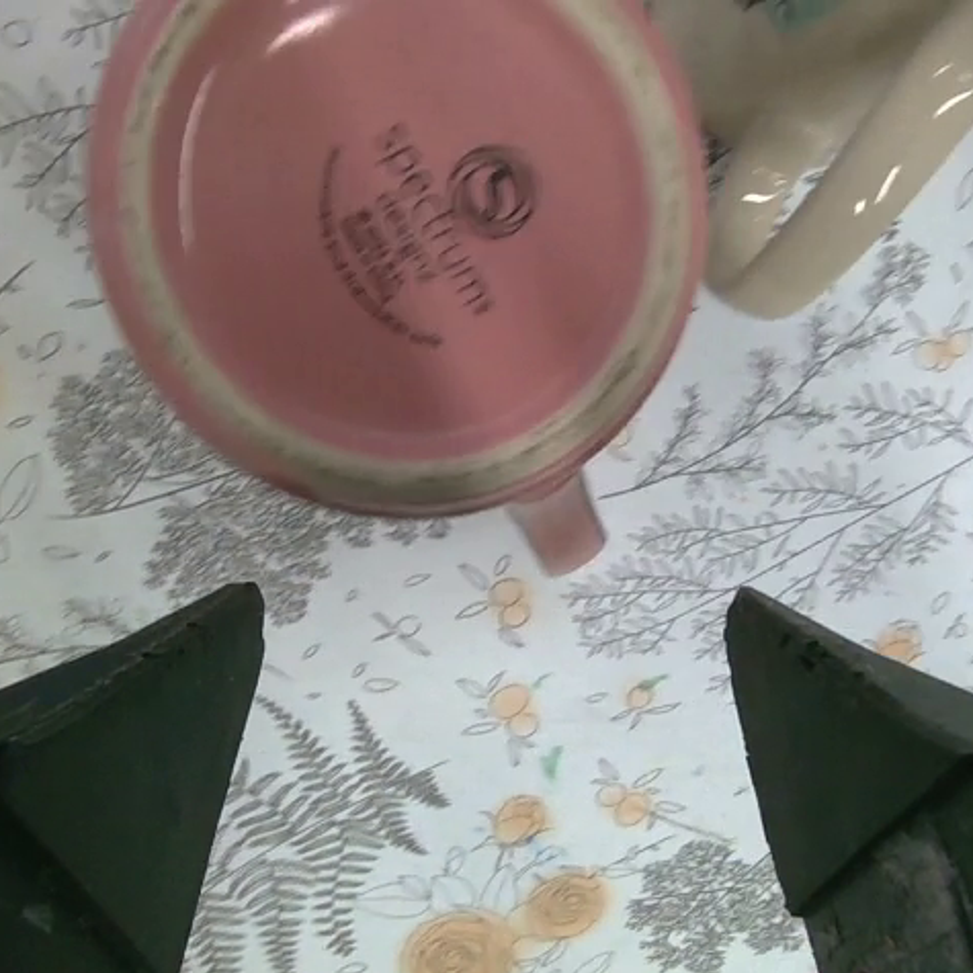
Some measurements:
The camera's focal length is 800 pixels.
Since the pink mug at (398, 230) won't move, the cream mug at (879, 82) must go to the left in the image to meet it.
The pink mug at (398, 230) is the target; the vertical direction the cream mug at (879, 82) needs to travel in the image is down.
